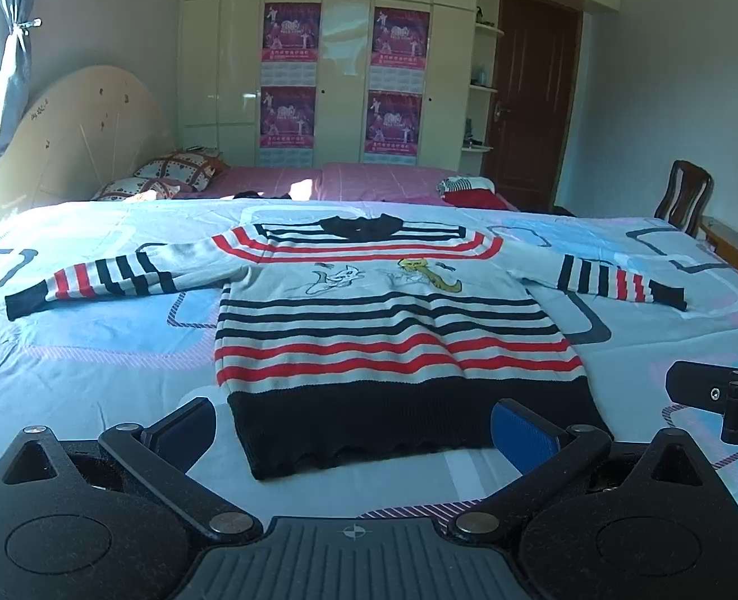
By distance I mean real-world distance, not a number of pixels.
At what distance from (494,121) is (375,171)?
1.64 metres

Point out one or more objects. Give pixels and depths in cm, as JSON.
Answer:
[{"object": "bed", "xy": [46, 379], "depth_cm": 34.6}]

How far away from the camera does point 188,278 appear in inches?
21.10

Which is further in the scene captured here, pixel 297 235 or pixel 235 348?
pixel 297 235

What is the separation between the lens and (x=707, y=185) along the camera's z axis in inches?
75.37

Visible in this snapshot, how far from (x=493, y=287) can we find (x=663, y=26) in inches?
121.92

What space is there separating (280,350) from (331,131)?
8.794 ft

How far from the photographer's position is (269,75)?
8.315 ft

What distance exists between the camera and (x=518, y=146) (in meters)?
3.39

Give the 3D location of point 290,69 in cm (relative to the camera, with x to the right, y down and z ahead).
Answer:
(-52.3, -157.7, 253.5)

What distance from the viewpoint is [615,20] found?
2444mm

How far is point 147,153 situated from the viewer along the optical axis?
6.684 feet

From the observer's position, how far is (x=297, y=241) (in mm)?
691

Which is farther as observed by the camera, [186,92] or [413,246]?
[186,92]

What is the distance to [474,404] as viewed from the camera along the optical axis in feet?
1.25

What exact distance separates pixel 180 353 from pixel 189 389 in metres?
0.06

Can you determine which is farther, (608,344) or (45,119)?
(45,119)

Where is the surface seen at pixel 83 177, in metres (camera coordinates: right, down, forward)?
(-1.186, -0.514, 1.407)
